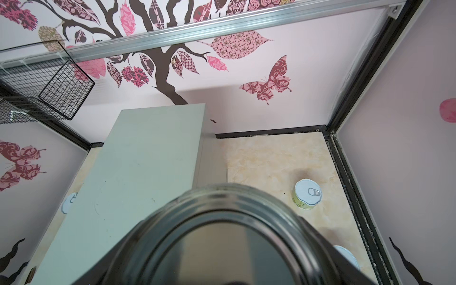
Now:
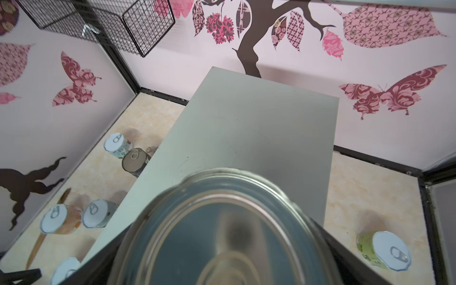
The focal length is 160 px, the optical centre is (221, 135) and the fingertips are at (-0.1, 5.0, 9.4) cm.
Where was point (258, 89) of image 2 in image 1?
[155, 116]
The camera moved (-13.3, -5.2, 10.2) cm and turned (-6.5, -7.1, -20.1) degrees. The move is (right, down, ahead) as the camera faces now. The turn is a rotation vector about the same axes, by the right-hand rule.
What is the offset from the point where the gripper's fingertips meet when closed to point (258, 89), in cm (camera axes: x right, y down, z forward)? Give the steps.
Match in image 1: (155, 116)
Lens distortion: small
Without the rotation = (155, 116) rotated by (6.5, 7.1, 20.1) degrees = (189, 81)
Disparity in x = 189 − 258 = -69 px
Pixels from centre = 189 − 221 = -32 px
Depth = (focal length × move right − pixels from centre × move ahead) ÷ disparity = (160 × (-13.3) − (-32) × 10.2) ÷ (-69) = (-2128 − (-326.4)) ÷ (-69) = -1801.6 ÷ (-69) = 26.1 cm
Right of the camera ≈ 6.1 cm
Down from the camera ≈ -6.9 cm
Offset = (right, down, depth) − fingertips = (6.1, -6.9, 26.1) − (-0.1, 5.0, 9.4) = (6.2, -11.9, 16.7) cm
Between the fingers? no
